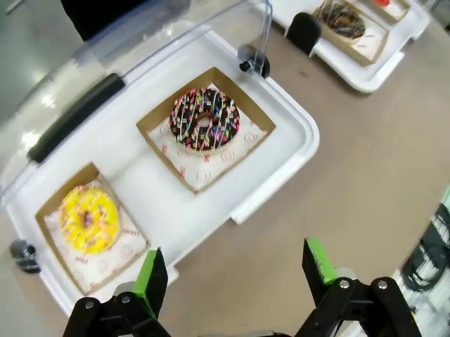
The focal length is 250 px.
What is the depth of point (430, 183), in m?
0.363
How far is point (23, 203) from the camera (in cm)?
32.4
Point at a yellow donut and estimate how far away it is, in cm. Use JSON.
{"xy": [89, 215], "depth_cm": 29.8}
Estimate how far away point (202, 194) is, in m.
0.338
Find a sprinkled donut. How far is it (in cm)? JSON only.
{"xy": [205, 103], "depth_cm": 32.4}
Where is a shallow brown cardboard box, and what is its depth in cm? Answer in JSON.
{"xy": [213, 75], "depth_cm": 35.2}
